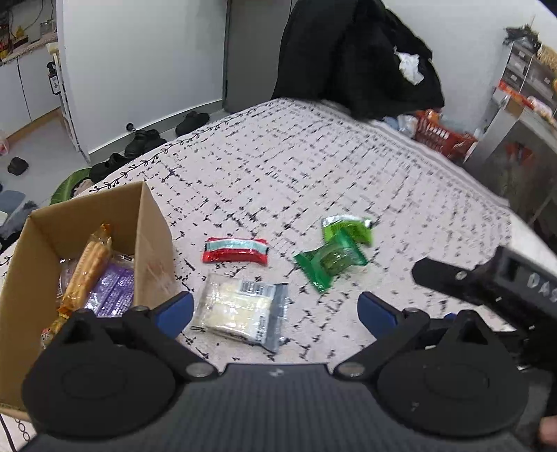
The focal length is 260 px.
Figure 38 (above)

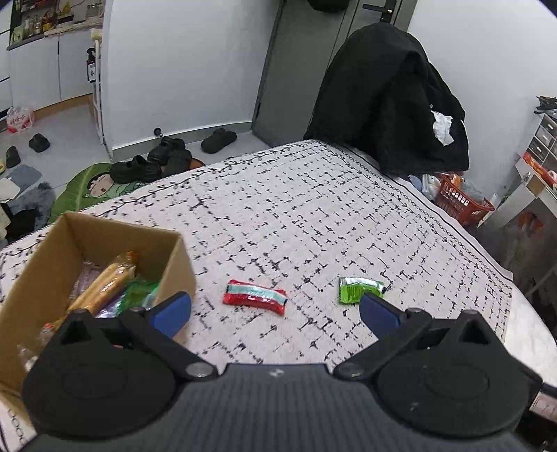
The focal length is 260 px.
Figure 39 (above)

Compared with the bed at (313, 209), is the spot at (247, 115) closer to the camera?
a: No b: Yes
a
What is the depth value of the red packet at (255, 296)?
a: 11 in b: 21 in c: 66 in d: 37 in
a
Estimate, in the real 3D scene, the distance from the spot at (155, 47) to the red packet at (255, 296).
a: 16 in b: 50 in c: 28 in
b
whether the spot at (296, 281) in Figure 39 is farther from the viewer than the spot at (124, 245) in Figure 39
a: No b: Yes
b
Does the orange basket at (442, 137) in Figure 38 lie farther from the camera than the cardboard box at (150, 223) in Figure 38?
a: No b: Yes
b
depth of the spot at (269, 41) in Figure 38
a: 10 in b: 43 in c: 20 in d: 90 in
b
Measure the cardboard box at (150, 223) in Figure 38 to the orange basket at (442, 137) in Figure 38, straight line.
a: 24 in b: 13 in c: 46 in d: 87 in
a
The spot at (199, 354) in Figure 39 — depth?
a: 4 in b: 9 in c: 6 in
b
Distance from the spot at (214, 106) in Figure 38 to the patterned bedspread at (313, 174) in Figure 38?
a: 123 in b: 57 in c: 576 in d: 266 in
b
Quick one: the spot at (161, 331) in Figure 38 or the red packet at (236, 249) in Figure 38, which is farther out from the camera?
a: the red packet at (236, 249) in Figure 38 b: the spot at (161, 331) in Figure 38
a
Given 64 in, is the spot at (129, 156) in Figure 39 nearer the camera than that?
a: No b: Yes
b
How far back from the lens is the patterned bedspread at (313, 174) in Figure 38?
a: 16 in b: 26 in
a
